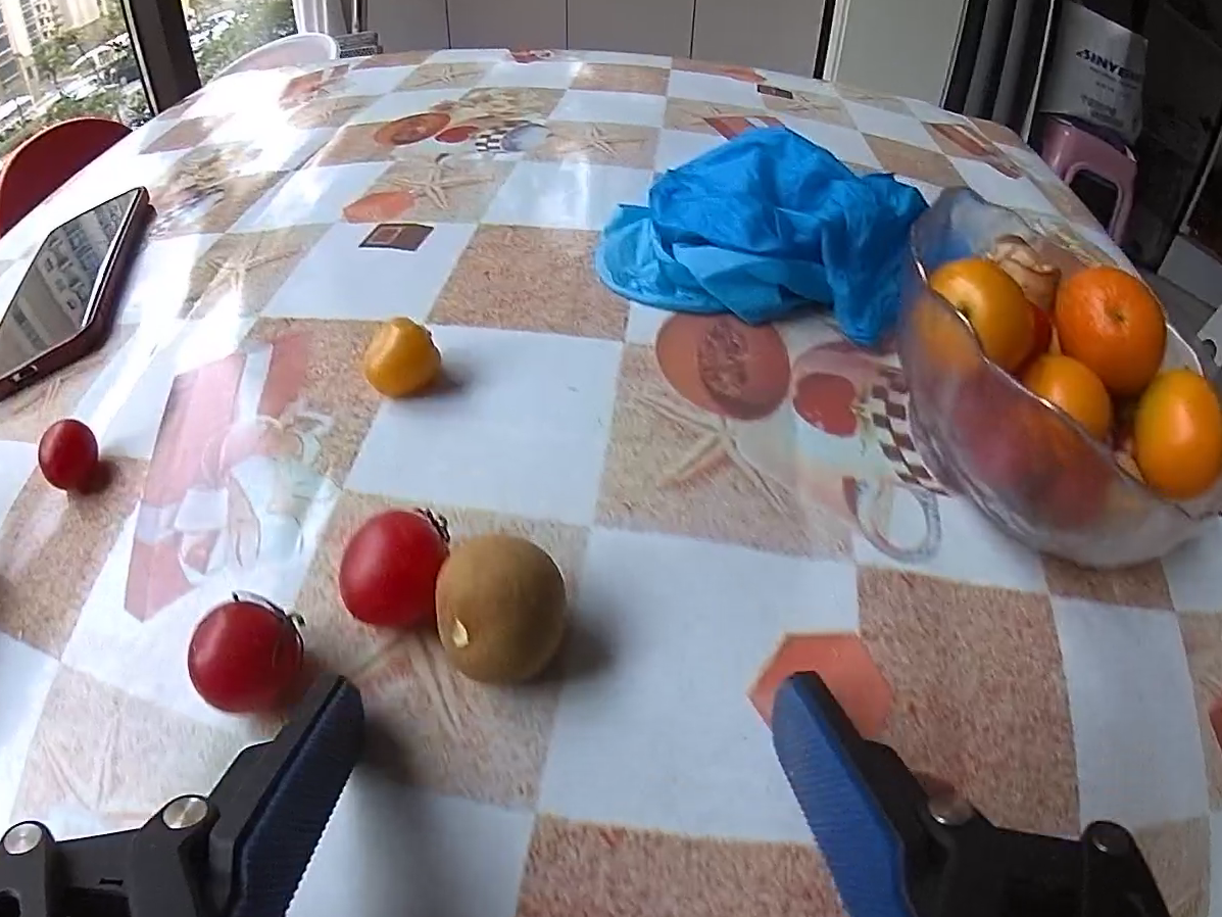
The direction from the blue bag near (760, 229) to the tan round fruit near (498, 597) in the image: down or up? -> down
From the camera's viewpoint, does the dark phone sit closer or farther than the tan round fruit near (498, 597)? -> farther
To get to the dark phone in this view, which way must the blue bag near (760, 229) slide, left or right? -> left
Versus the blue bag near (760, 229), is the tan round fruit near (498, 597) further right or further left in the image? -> left
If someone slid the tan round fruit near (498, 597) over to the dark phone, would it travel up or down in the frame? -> up
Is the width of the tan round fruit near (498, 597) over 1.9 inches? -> no
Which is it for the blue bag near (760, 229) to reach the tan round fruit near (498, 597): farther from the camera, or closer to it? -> closer
